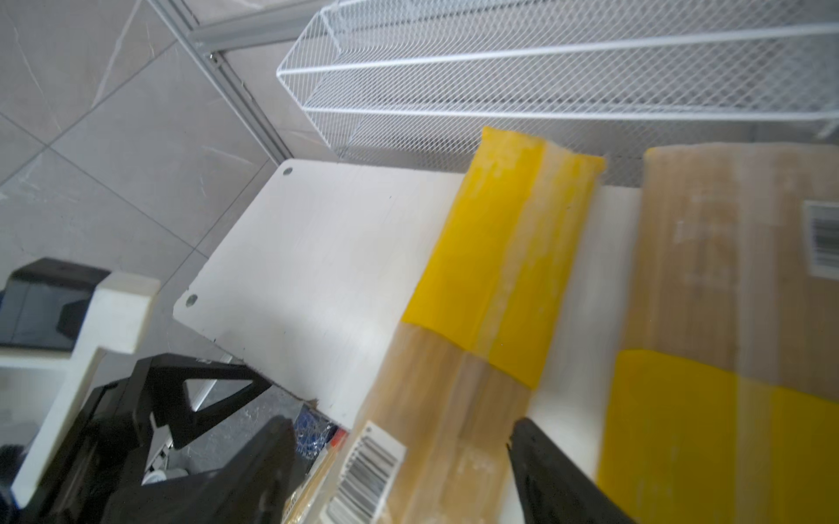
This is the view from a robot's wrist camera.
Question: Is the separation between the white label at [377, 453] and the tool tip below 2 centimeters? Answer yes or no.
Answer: No.

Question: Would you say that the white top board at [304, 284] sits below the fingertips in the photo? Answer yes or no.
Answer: No.

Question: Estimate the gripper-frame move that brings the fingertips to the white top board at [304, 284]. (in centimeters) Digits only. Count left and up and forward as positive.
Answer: [7.7, -3.7, 14.7]

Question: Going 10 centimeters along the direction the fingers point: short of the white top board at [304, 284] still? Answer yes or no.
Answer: Yes.

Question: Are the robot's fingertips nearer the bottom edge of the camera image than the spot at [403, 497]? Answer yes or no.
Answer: No.

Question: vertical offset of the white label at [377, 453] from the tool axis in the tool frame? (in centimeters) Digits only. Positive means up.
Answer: -3.9

